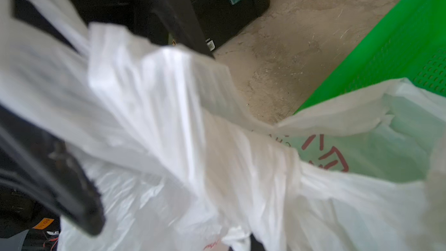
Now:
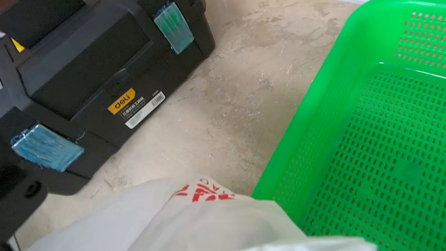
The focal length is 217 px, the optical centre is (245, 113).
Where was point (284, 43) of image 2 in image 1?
[343, 8]
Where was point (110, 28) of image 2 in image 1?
out of view
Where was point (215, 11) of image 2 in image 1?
out of view
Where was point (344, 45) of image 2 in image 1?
[412, 3]
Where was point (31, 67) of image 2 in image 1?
out of view
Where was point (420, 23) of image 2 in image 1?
out of view
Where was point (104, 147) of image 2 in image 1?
hidden
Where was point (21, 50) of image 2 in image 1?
out of view
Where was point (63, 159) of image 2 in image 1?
hidden
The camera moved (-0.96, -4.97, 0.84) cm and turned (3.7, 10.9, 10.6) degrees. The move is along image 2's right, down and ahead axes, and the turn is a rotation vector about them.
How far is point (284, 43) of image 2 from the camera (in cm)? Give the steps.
In image 1: (343, 8)
Lens distortion: small, but non-square pixels can throw off triangulation
Depth: about 44.1 cm
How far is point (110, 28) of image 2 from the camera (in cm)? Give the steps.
In image 1: out of view, so can't triangulate
Depth: about 30.9 cm
